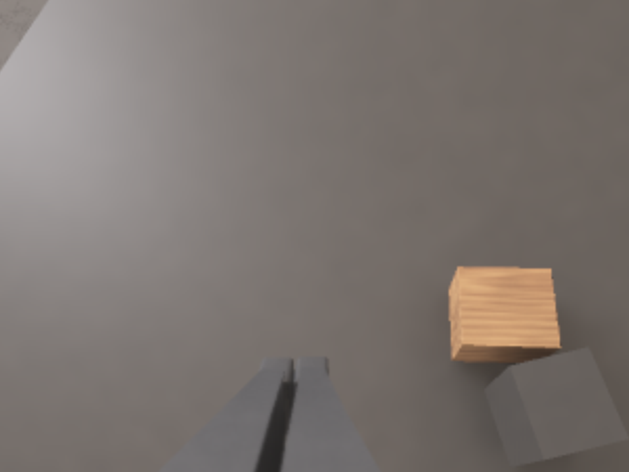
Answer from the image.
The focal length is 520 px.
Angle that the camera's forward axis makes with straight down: 28 deg
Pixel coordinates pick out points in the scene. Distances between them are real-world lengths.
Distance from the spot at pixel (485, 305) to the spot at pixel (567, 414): 0.079 m
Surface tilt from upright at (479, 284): 90 deg
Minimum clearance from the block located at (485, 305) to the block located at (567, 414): 0.007 m
